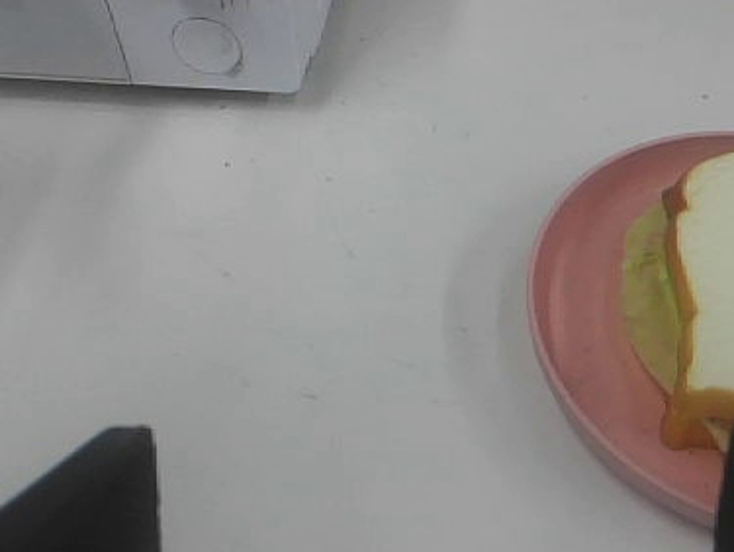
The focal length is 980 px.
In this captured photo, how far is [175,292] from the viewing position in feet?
1.54

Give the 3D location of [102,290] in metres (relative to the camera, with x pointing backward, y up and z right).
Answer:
(-0.472, -0.007, -0.124)

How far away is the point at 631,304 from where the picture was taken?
16.61 inches

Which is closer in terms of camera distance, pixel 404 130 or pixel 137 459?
pixel 137 459

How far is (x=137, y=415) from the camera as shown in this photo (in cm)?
42.5

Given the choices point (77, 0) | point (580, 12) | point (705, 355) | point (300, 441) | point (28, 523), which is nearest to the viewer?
point (28, 523)

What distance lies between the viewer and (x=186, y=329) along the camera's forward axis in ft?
1.49

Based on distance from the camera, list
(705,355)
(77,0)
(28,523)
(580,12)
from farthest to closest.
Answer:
(580,12)
(77,0)
(705,355)
(28,523)

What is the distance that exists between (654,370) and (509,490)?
77 millimetres

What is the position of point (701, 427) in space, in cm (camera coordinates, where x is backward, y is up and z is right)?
(-37.7, -5.9, 13.1)

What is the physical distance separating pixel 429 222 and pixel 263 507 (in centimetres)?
16.8

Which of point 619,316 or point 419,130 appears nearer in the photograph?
point 619,316

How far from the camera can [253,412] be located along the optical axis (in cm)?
42.2

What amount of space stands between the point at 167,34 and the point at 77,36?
0.163 ft

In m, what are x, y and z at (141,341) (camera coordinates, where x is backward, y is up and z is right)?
(-0.451, -0.029, -0.101)

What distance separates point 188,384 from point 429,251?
0.13 metres

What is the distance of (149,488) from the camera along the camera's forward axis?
119 millimetres

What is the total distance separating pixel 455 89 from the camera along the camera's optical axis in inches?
21.81

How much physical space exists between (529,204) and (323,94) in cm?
14.2

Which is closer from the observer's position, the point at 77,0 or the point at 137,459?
the point at 137,459

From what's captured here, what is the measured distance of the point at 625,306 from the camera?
42.3 cm

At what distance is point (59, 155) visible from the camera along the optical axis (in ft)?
1.75

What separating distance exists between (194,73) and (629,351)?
0.28 metres
